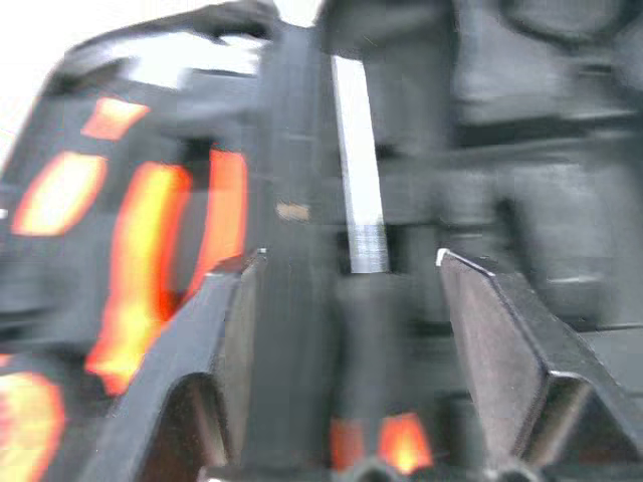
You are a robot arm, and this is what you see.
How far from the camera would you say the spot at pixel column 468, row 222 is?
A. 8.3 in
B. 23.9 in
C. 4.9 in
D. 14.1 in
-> C
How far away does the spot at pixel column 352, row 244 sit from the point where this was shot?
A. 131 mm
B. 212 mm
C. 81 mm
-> A
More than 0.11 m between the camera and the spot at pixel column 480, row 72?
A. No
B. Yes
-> B
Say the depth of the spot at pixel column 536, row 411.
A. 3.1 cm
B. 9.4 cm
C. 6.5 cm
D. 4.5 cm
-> C
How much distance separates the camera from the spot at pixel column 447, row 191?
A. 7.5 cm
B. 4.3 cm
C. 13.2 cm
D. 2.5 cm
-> C
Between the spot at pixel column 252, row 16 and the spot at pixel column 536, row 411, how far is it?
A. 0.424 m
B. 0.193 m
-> B
